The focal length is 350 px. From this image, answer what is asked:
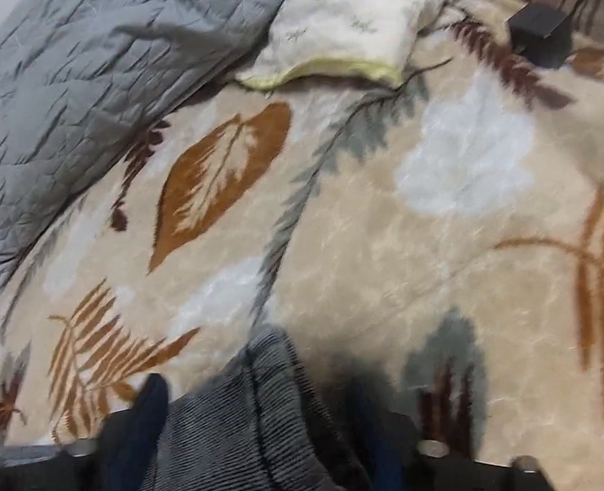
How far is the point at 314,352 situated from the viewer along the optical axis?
0.151m

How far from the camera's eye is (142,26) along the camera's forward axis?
26.1 centimetres

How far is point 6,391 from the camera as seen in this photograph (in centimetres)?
23.9

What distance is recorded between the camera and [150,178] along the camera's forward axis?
309 mm

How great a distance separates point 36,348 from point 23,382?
0.125ft

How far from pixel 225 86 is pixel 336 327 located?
31.0 cm

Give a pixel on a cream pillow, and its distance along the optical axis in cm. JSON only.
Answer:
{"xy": [359, 14], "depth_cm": 23.2}

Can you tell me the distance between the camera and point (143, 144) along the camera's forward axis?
349mm

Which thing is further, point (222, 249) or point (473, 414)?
point (222, 249)

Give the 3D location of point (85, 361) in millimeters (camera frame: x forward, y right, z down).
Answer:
(217, -165, 86)

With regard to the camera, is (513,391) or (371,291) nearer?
(513,391)

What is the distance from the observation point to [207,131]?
31.5 cm

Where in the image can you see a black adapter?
(539, 31)

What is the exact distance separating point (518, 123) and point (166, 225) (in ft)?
0.869

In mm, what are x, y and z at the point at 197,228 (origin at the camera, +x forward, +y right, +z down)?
(245, -76, -13)

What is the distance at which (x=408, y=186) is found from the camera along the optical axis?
0.604 feet

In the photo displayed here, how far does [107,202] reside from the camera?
32.4 cm

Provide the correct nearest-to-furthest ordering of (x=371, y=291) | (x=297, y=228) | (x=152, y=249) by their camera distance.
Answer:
(x=371, y=291), (x=297, y=228), (x=152, y=249)

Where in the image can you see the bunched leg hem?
(276,454)

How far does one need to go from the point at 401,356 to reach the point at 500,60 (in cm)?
23.0
